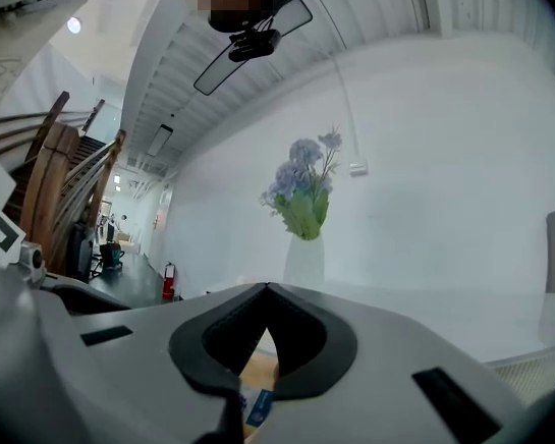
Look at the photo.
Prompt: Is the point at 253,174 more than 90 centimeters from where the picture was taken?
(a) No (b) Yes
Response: b

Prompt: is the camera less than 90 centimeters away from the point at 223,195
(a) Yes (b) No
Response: b

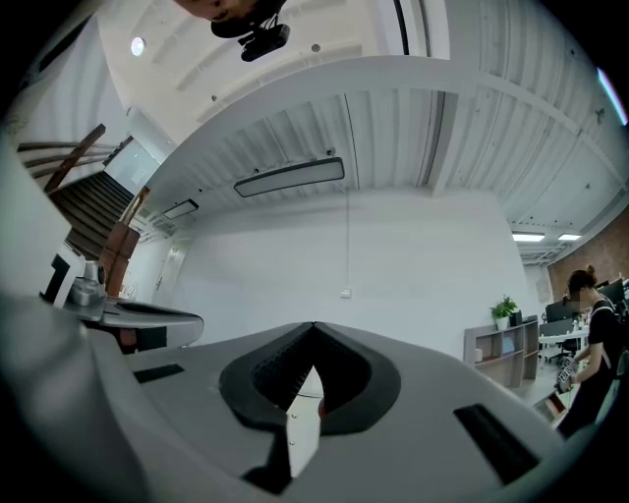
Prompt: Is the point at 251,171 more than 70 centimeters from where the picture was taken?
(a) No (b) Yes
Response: b

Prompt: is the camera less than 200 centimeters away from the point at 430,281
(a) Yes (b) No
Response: a

